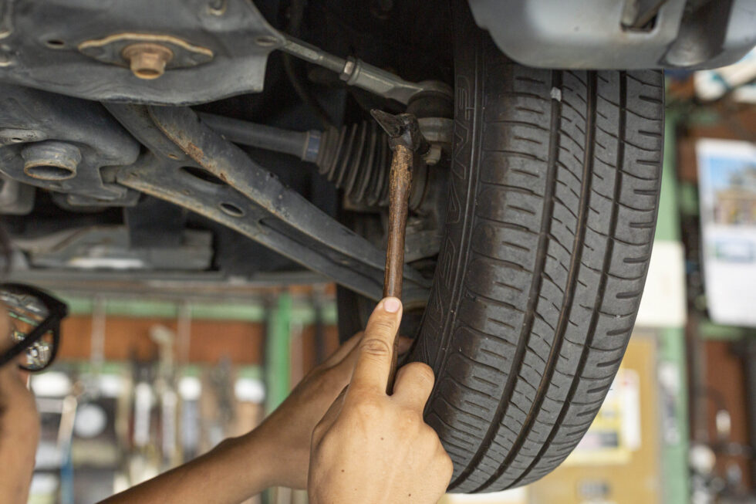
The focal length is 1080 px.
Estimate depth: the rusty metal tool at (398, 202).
36.0 inches
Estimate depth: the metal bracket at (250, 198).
40.9 inches
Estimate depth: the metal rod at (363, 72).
37.2 inches
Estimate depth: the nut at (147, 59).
30.2 inches
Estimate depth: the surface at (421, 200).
40.8 inches
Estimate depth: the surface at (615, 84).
35.0 inches
